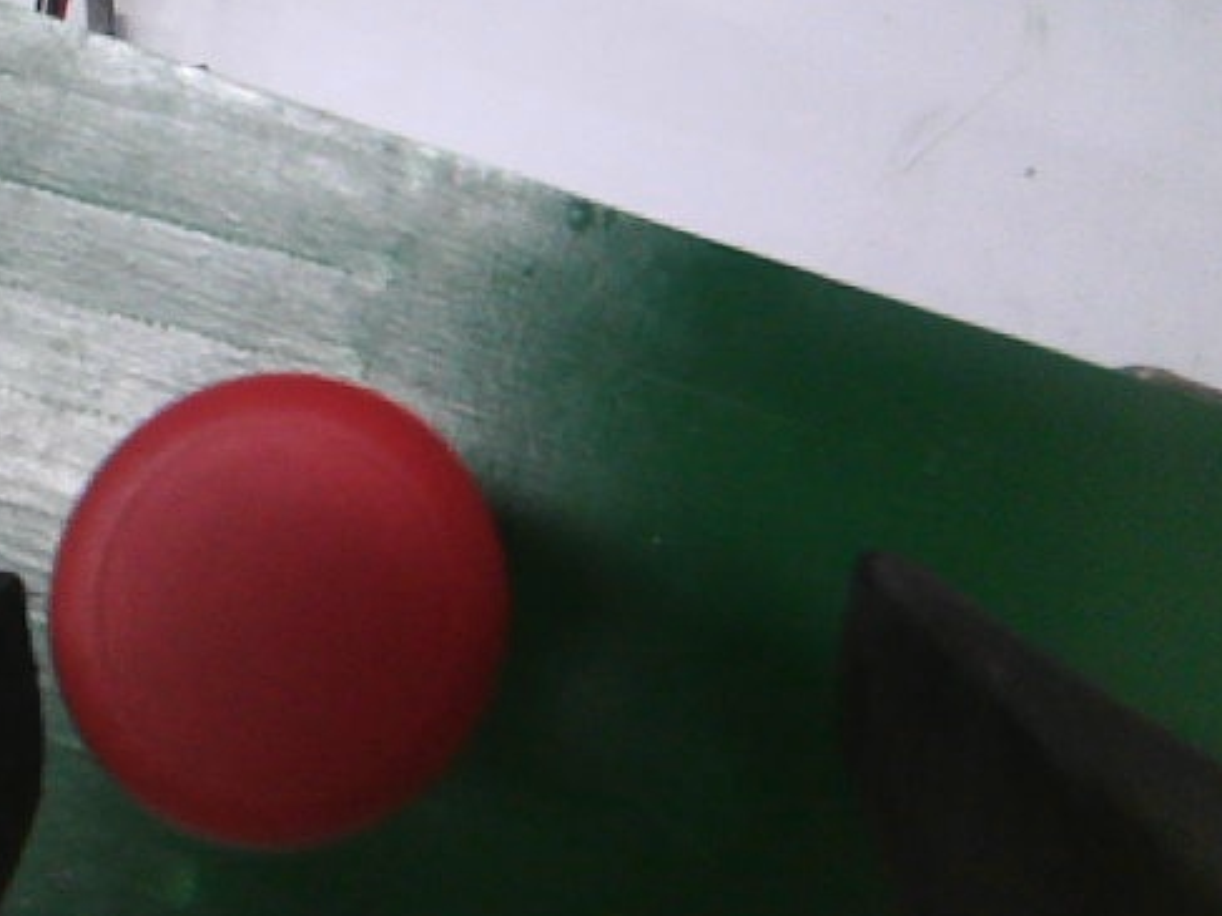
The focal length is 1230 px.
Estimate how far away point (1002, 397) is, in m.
0.186
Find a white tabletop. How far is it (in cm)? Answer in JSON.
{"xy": [766, 28], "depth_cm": 27.0}
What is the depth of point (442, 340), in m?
0.183
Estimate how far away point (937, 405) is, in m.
0.185
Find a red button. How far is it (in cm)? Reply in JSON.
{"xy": [279, 608], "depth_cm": 11.0}
